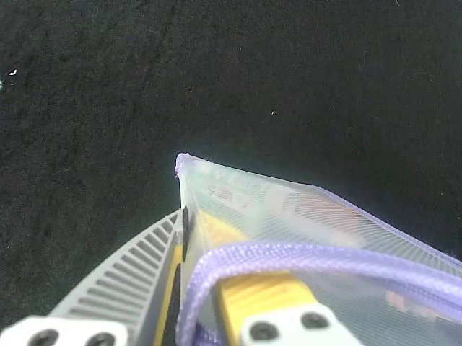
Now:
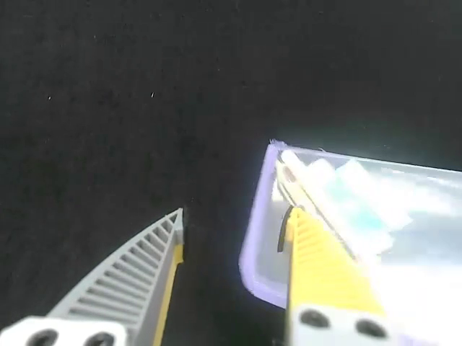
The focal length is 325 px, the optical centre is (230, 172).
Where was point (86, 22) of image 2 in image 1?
out of view
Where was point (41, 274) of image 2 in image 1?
[154, 210]
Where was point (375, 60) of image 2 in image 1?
out of view
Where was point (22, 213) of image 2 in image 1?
[151, 149]
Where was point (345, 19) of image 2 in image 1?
out of view
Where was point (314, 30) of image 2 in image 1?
out of view
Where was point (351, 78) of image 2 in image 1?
out of view
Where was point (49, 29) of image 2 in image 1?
out of view
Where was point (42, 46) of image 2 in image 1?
out of view
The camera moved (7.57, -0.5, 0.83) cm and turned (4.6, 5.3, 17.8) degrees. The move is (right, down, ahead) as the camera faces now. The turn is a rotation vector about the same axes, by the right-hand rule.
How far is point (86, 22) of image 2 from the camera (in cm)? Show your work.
Same point in image 1: out of view, so can't triangulate
Depth ≈ 31.3 cm
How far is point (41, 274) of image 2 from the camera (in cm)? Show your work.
Same point in image 1: (154, 210)
Lens distortion: small
With the camera's turn undone = (154, 210) rotated by (-4.6, -5.3, -17.8) degrees = (141, 265)
Shift in x = 141 - 41 = 100 px
Pixels from centre = 141 - 230 = -89 px
Depth = (focal length · move right - pixels from centre · move ahead) / shift = (325 · 7.57 - (-89) · 0.83) / 100 = (2460.25 - (-73.87)) / 100 = 2534.12 / 100 = 25.3 cm
